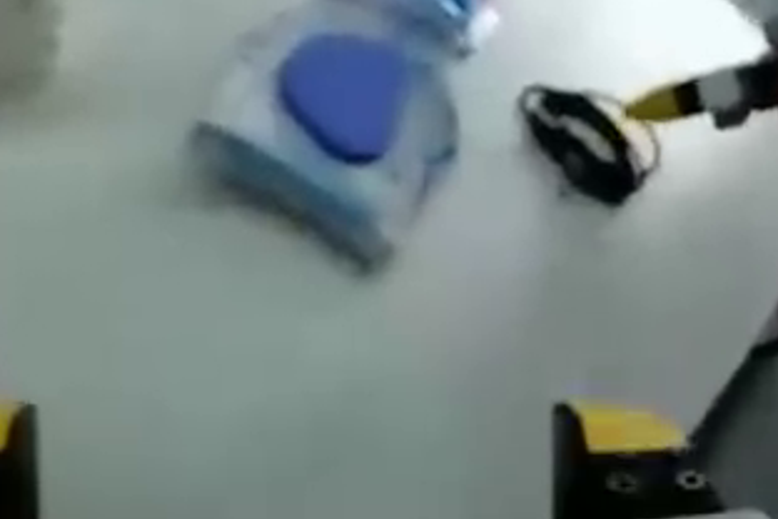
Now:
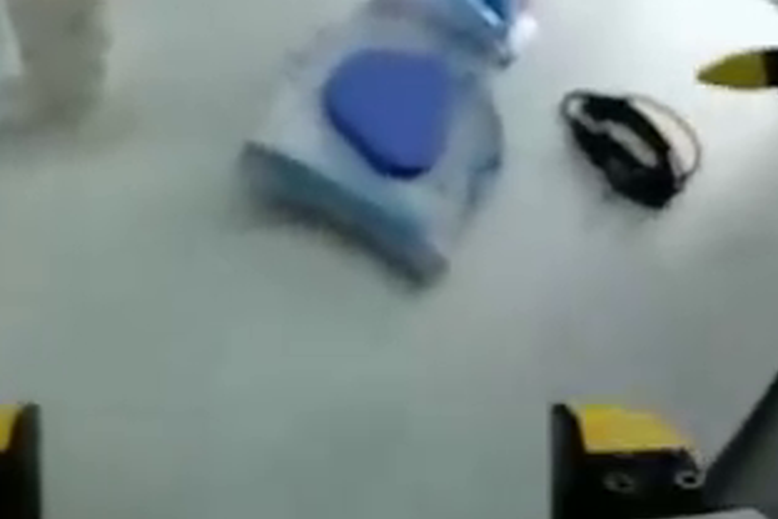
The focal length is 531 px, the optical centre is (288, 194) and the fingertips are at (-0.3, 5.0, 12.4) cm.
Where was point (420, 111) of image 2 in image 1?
[375, 98]
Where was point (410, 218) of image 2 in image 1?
[362, 205]
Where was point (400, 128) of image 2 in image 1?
[354, 114]
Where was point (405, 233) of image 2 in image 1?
[355, 219]
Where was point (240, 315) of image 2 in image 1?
[188, 298]
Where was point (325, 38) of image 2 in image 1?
[282, 22]
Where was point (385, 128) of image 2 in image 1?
[339, 114]
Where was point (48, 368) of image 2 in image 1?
[4, 348]
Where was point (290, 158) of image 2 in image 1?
[244, 140]
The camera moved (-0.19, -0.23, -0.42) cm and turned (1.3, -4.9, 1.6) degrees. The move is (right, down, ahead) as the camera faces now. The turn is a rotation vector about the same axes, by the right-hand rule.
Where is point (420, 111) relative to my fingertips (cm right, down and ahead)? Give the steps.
Same point in image 1: (375, 98)
Lens distortion: small
Without the rotation = (375, 98) rotated by (-1.3, 4.9, -1.6) degrees = (419, 106)
Parallax in y = 106 − 111 = -5 px, too small to triangulate
Depth by eye ≈ 28.7 cm
Right of the camera ≈ 7.3 cm
Down from the camera ≈ -4.6 cm
Offset = (right, down, depth) − fingertips = (7.3, -4.6, 28.7) − (-0.3, 5.0, 12.4) = (7.6, -9.6, 16.3) cm
Would the fingertips close on that exact spot? no
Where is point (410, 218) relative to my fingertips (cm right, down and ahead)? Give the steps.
Same point in image 1: (362, 205)
Lens distortion: small
Without the rotation = (362, 205) rotated by (-1.3, 4.9, -1.6) degrees = (409, 215)
Parallax in y = 215 − 218 = -3 px, too small to triangulate
Depth by eye ≈ 23.4 cm
Right of the camera = (x − centre x) × depth / focal length = (410 − 288) × 23.4 / 531 = 5.4 cm
Down from the camera = (y − centre y) × depth / focal length = (218 − 194) × 23.4 / 531 = 1.1 cm
Offset = (right, down, depth) − fingertips = (5.4, 1.1, 23.4) − (-0.3, 5.0, 12.4) = (5.7, -3.9, 11.0) cm
Would the fingertips close on that exact spot? no
